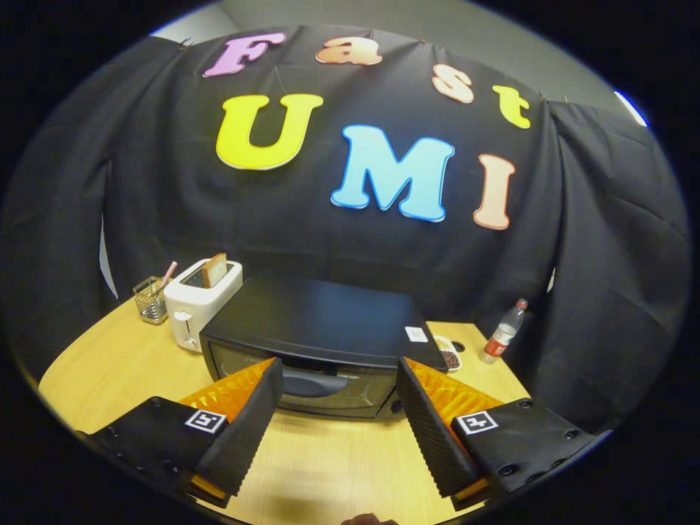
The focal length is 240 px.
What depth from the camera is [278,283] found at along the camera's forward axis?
42.2 centimetres

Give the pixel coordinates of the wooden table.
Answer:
[114, 365]

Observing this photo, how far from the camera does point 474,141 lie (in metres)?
0.642

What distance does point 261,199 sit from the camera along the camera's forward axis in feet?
2.155

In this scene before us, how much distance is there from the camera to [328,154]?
0.633m

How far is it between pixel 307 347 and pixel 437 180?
683 mm

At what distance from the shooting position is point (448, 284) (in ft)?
2.646

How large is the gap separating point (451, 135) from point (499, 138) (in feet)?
0.785

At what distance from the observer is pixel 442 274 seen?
791 millimetres

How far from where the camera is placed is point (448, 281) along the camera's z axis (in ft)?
2.632

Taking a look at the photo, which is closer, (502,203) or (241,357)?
(241,357)

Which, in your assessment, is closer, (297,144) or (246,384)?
(246,384)

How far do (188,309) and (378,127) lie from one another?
74.3 cm

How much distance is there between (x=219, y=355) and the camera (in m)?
0.241

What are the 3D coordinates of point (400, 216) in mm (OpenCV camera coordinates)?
(159, -167, 713)

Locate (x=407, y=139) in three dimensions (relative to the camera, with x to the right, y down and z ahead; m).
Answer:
(0.185, -0.448, 0.633)

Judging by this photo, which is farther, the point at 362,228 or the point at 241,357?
the point at 362,228

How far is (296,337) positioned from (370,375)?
4.14 inches
